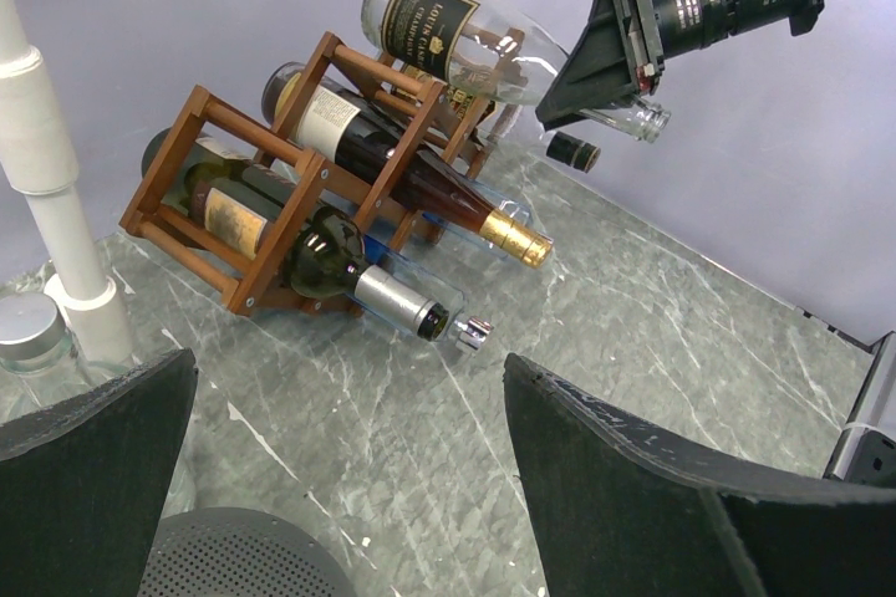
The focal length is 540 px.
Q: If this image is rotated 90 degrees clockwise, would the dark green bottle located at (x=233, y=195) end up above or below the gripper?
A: above
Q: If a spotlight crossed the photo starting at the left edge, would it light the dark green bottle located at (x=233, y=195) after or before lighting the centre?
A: before
